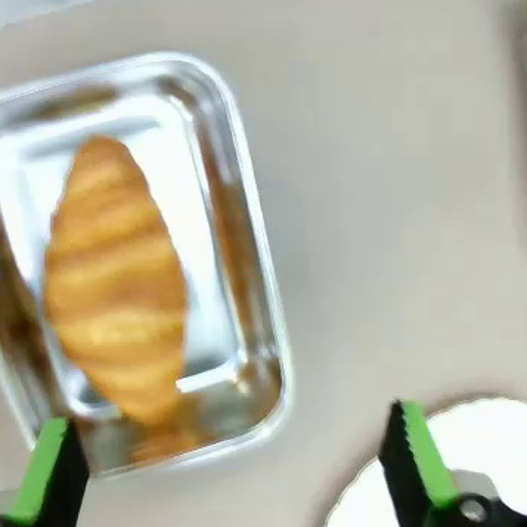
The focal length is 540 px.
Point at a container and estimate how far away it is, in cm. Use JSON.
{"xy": [6, 148], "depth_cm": 24.5}
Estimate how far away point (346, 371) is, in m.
0.313
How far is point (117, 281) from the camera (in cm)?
23.4
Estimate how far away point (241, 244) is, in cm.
25.6
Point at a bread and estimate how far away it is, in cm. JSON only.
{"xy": [114, 282], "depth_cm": 23.3}
